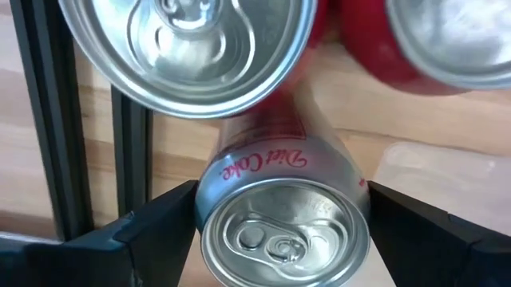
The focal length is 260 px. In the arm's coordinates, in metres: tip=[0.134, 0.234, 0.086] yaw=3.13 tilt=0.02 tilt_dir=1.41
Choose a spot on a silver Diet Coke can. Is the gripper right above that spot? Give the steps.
Silver Diet Coke can: at (279, 215)
Where the gripper would land: (281, 190)
Error right in the picture ≈ -0.003 m
Error up in the picture ≈ 0.009 m (measured in the arm's xy plane; from this camera angle, the point appears below the landing spot)
Picture right, in the arm's axes = (cos(yaw), sin(yaw)) = (cos(3.13), sin(3.13)) = (-1.000, 0.012)
Picture up, in the arm's axes = (-sin(yaw), cos(yaw)) = (-0.012, -1.000)
Move = error right * picture right + error up * picture up = -0.003 * (-1.000, 0.012) + 0.009 * (-0.012, -1.000) = (0.003, -0.009) m
Goal = tip + move = (0.134, 0.234) + (0.003, -0.009) = (0.137, 0.225) m
Length of the move = sqrt(0.003^2 + (-0.009)^2) = 0.009 m
Lined up (within 0.02 m)? 0.009 < 0.02, so yes
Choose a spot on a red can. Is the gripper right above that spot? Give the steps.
Red can: at (415, 40)
Where the gripper would land: (281, 190)
Error right in the picture ≈ 0.024 m
Error up in the picture ≈ 0.059 m
Picture right, in the arm's axes = (cos(yaw), sin(yaw)) = (cos(3.13), sin(3.13)) = (-1.000, 0.012)
Picture up, in the arm's axes = (-sin(yaw), cos(yaw)) = (-0.012, -1.000)
Move = error right * picture right + error up * picture up = 0.024 * (-1.000, 0.012) + 0.059 * (-0.012, -1.000) = (-0.025, -0.059) m
Goal = tip + move = (0.134, 0.234) + (-0.025, -0.059) = (0.109, 0.175) m
Length of the move = sqrt((-0.025)^2 + (-0.059)^2) = 0.064 m
Lined up (within 0.02 m)? 0.064 >= 0.02, so no
